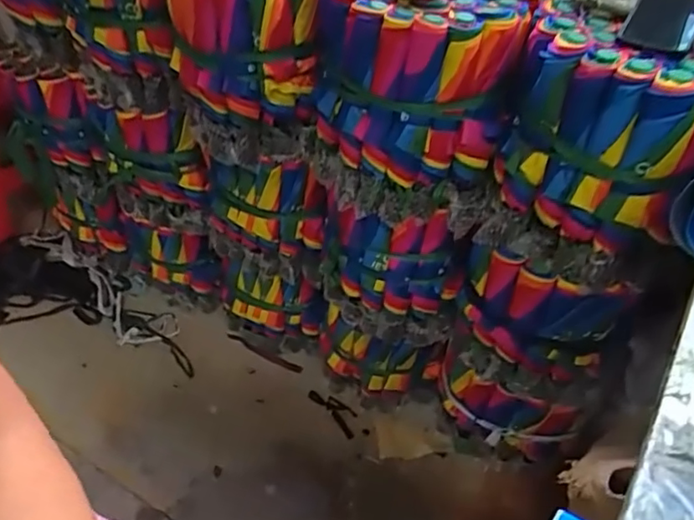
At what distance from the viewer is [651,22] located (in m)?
0.760

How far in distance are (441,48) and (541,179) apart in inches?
8.39

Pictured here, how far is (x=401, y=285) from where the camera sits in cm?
101.6

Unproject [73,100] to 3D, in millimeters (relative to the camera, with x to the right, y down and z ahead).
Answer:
(-607, -351, 1287)

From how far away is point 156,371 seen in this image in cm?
141.7

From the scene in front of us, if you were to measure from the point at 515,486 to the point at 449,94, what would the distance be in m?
0.814

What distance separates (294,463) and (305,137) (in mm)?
708

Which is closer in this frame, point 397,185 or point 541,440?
point 397,185

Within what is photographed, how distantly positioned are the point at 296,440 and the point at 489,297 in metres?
0.620

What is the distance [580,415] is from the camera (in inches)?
39.32

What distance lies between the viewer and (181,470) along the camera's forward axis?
1.227 meters

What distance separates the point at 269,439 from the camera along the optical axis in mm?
1283

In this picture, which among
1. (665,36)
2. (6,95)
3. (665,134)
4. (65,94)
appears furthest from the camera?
(6,95)

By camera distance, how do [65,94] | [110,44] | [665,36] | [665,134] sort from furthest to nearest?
[65,94] > [110,44] > [665,36] > [665,134]

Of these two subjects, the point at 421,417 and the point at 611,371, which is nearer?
the point at 611,371

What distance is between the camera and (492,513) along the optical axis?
1.126m

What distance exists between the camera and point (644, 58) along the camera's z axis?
629 millimetres

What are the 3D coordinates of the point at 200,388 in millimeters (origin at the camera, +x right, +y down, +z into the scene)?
(-362, 317, 1385)

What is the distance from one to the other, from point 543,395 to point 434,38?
0.630 m

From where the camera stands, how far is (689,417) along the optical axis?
1.574ft

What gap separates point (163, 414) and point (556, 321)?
92.7 centimetres

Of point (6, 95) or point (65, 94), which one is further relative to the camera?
point (6, 95)

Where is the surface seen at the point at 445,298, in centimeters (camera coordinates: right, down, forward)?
(17.7, 7.0, 104.4)
